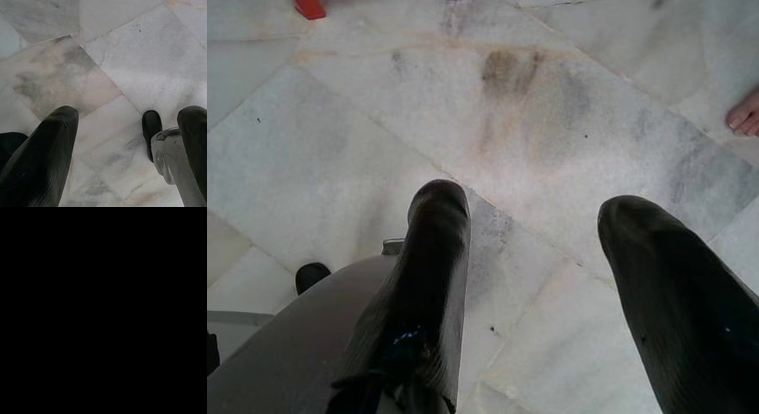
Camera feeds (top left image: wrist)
Question: How far away from the viewer does the spot at [93, 76] sit?
Answer: 64.5 cm

Question: In three-dimensional space, how far apart are the spot at [93, 76] and the marble floor near [158, 65]?
Answer: 23.6 cm

Question: Distance from the spot at [183, 91] to the spot at [31, 121]?
Answer: 57.7 cm

Question: between the spot at [157, 24] and the spot at [31, 121] which is further from camera
Answer: the spot at [31, 121]

Question: Estimate depth: the spot at [55, 8].
Answer: 64.8 cm

Question: Which has the lower depth value, the spot at [183, 91] or the spot at [26, 123]?
Answer: the spot at [183, 91]

Question: I want to know how far the spot at [26, 123] is from the spot at [84, 119].
Answer: 23.1 cm

